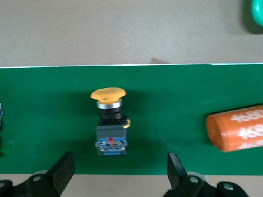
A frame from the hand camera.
Prompt: to reach the yellow-capped button at [110, 123] do the jaws go right? Answer yes or no.
Response: No

Prompt: Is the gripper going to be short of the yellow-capped button at [110, 123] even after moving 2 inches in the direction it points? Answer yes or no.
Response: No

